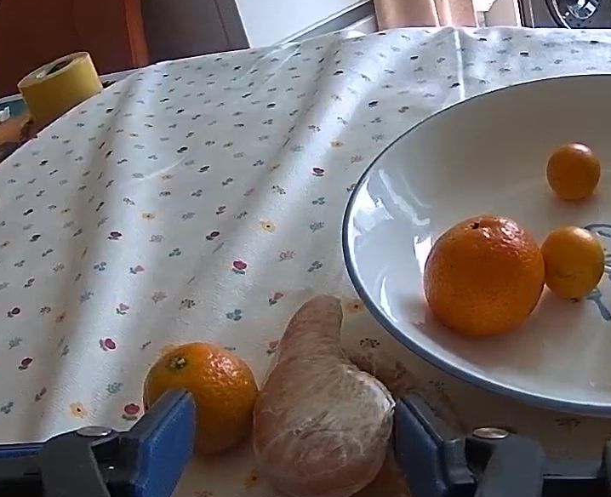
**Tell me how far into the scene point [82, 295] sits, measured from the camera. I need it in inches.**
11.7

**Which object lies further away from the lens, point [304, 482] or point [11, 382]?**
point [11, 382]

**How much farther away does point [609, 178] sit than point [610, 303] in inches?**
2.1

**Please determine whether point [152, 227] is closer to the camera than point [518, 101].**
No

